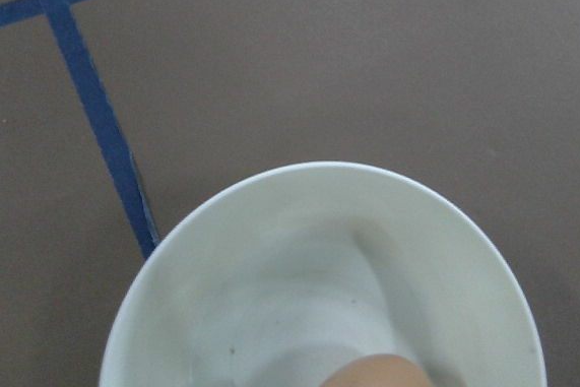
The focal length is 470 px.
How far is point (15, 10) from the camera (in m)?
0.187
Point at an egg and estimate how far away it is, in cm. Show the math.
Pixel: (380, 378)
Edges: (327, 378), (429, 378)
Apparent size = 429 - 327 = 102 px
Physical size: about 3.5 cm
Distance = focal length * physical size / apparent size = 470 * 3.5 / 102 = 16.1 cm
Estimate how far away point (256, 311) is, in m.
0.169
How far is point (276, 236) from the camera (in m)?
0.165
